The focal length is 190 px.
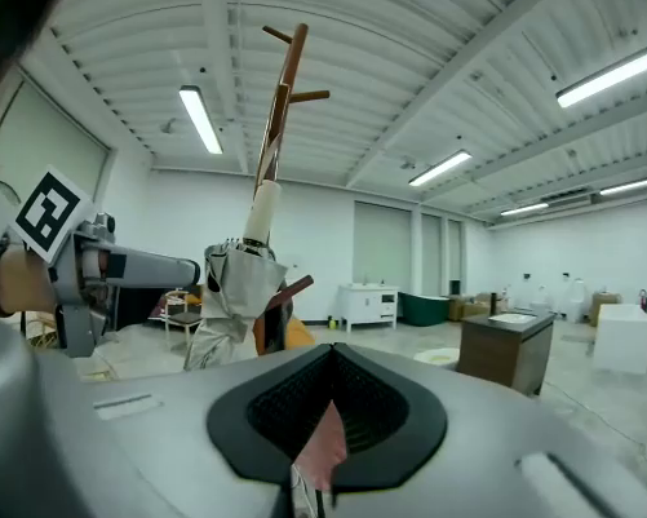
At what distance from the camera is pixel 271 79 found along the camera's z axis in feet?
4.716

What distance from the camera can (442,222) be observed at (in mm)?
4131

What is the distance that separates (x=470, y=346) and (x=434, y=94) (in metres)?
2.091

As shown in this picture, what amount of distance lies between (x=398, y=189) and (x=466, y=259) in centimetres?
241.0

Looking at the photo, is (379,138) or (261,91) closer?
(261,91)

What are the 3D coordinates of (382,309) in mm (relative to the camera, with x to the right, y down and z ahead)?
(1045, 902, 3314)

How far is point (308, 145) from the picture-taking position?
8.483 feet

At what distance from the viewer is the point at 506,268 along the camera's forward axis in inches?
147.34

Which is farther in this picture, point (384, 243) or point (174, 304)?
point (384, 243)

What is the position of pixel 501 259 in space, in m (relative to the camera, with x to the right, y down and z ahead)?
(4.548, 0.052, 3.882)

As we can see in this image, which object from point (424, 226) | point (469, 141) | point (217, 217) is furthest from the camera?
point (424, 226)

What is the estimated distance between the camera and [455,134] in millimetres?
1909

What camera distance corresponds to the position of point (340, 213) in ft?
12.030

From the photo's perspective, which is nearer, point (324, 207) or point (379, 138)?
point (379, 138)

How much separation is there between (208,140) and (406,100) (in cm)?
226.2

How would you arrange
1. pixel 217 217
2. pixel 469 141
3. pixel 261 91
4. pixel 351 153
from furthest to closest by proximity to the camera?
pixel 217 217
pixel 351 153
pixel 469 141
pixel 261 91

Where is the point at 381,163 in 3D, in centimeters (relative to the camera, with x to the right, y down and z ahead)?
(94.5, -157.2, 290.3)

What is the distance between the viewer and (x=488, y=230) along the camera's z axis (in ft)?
13.979

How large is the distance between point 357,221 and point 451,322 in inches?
110.98

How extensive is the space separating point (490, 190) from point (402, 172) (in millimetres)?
2030

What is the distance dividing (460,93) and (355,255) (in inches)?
117.60

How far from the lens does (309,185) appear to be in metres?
3.543

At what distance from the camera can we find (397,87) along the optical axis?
4.655ft
